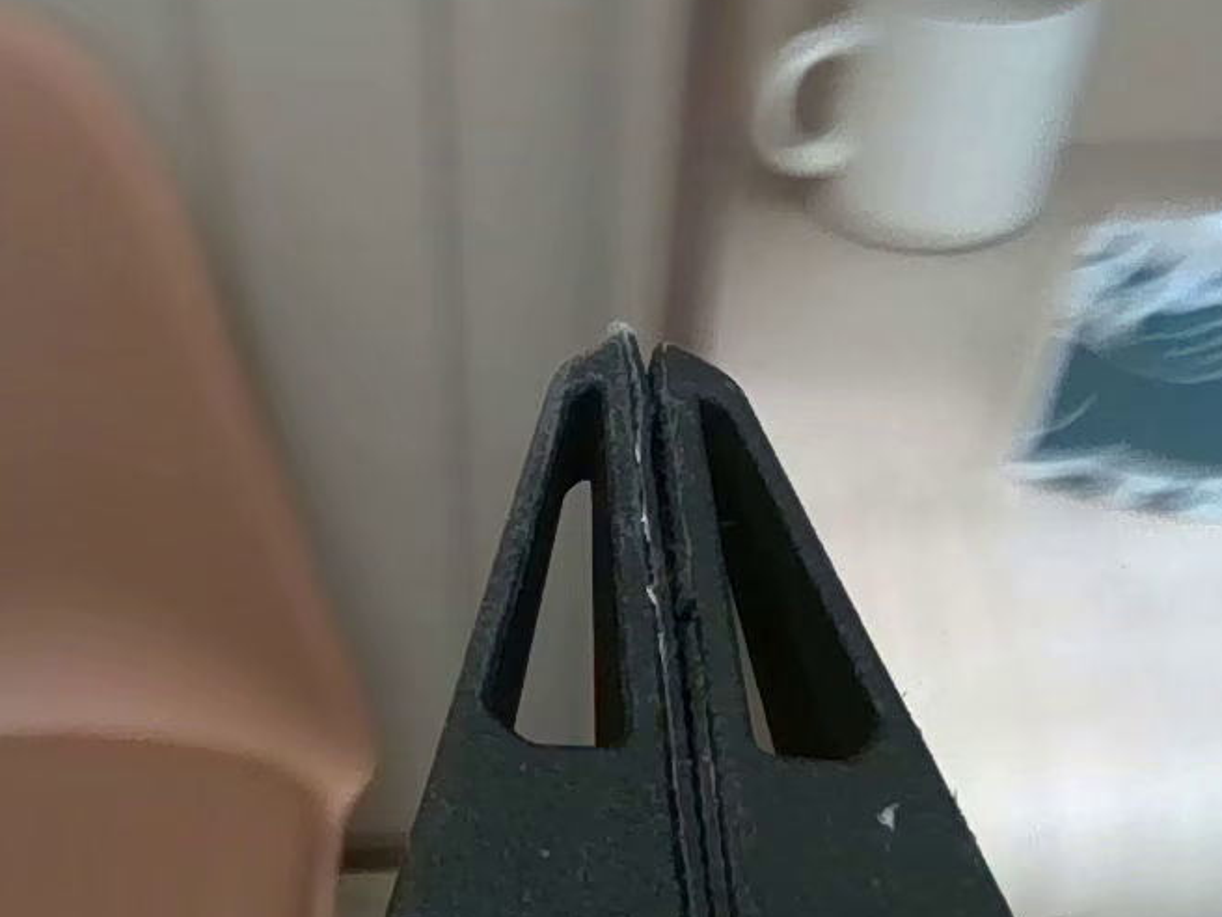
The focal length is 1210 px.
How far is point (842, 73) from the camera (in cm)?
47.2
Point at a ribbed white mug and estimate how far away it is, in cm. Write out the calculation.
Position in the image: (960, 34)
Edges: (783, 46), (1068, 128)
Apparent span = √((1068 - 783)² + (128 - 46)²) = 297 px
Actual span ≈ 11.6 cm
Distance = focal length × actual span / apparent span = 1210 × 11.6 / 297 = 47.3 cm
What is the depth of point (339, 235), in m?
0.561
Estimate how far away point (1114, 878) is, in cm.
28.3
